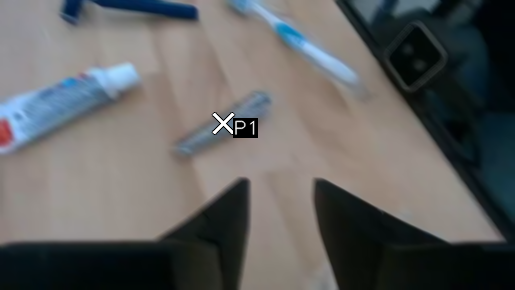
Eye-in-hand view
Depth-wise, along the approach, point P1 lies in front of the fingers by 3.7 inches.
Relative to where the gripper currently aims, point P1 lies 1.5 inches to the left and 0.2 inches up.
